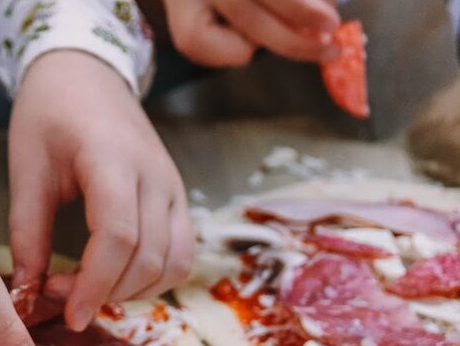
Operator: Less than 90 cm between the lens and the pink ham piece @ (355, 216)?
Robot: Yes
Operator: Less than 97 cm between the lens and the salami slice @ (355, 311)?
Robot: Yes
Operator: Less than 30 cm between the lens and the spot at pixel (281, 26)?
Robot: No
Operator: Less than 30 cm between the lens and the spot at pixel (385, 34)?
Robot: No
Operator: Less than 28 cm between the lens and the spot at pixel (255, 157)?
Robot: No
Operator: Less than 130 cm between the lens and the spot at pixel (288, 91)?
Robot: Yes
